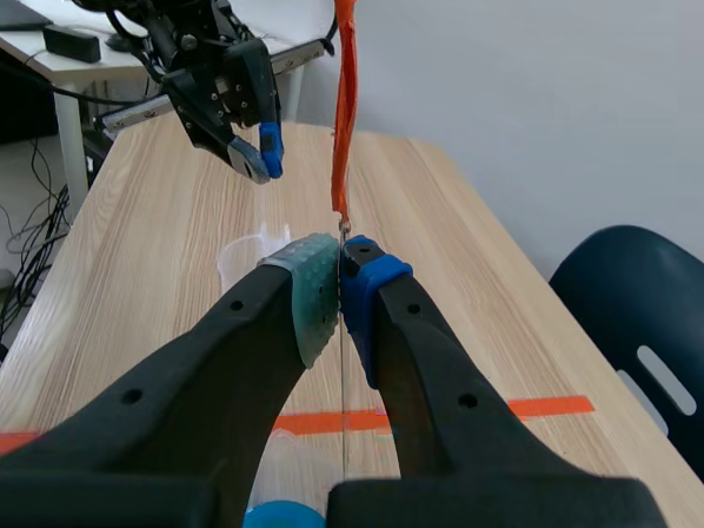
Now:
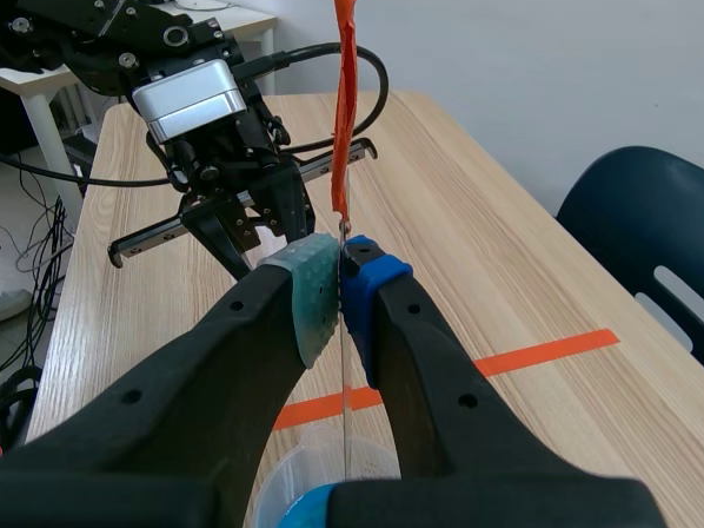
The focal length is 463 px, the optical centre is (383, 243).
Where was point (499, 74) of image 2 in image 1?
[512, 141]
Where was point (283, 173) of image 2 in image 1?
moved
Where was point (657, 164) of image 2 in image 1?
[650, 246]
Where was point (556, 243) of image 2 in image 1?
[544, 305]
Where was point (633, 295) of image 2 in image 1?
[616, 370]
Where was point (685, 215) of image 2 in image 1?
[673, 299]
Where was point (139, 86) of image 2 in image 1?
moved
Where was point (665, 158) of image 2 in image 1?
[659, 241]
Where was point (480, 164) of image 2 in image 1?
[482, 219]
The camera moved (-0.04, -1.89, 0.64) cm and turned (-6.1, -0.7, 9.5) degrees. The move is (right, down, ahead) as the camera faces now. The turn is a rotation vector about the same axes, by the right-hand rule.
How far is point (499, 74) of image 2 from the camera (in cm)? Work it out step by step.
In image 1: (512, 141)
Lens distortion: small
Without the rotation = (512, 141) rotated by (6.1, 0.7, -9.5) degrees = (499, 66)
Disparity in y = 66 − 74 = -8 px, too small to triangulate
Estimated depth ≈ 99.2 cm
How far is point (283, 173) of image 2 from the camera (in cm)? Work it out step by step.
In image 1: it moved, so can't triangulate
Estimated depth ≈ 28.1 cm
